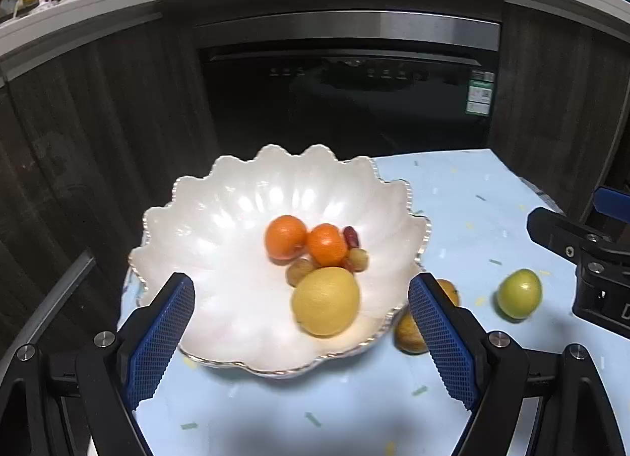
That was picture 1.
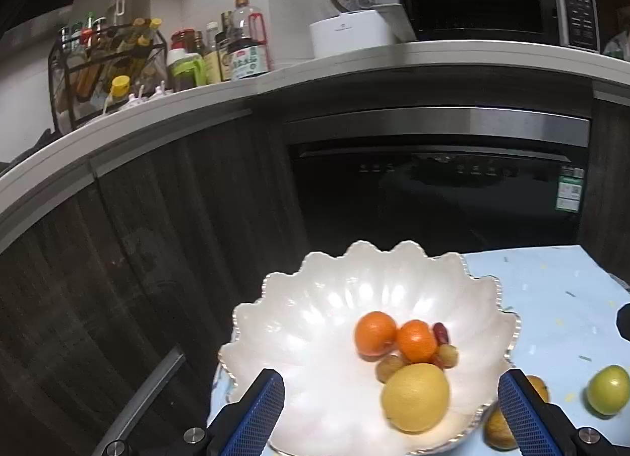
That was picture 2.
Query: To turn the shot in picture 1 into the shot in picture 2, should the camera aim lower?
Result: no
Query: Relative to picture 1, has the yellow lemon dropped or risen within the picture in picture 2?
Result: dropped
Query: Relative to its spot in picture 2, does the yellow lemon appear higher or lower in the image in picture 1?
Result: higher
